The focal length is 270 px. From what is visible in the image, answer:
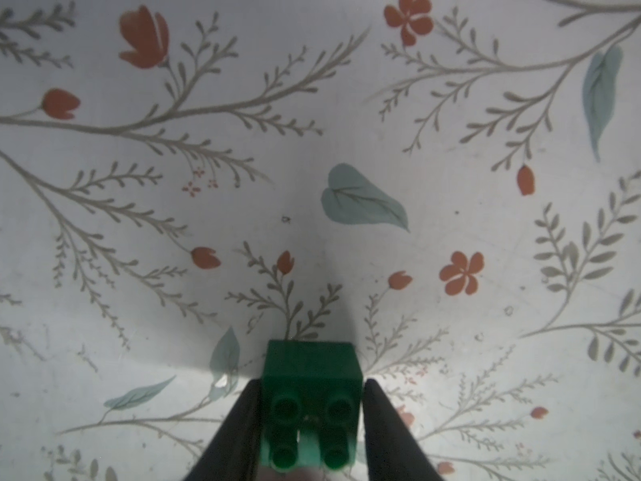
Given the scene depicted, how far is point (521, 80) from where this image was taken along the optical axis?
0.09m

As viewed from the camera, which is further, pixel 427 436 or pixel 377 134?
pixel 427 436

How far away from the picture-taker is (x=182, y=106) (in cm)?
8.2

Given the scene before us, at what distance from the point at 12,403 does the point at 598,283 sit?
8.79 inches

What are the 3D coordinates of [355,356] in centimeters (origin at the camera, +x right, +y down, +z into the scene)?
(1.2, 3.8, 9.4)

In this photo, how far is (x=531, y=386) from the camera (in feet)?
0.37

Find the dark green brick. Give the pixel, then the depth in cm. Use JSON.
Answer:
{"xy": [310, 370], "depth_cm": 8.5}

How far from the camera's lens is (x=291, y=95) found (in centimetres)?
8.4

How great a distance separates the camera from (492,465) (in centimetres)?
11.8

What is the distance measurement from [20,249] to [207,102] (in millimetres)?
78

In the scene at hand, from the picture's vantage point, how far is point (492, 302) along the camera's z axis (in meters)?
0.10

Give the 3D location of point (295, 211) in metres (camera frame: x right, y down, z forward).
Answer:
(-0.009, -0.009, 0.091)

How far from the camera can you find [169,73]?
8.0 centimetres

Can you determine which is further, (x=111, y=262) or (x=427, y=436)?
(x=427, y=436)

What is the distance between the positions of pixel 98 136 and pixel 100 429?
0.332 ft

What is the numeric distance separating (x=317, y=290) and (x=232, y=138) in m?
0.06

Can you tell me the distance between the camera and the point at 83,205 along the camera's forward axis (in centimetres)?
8.4
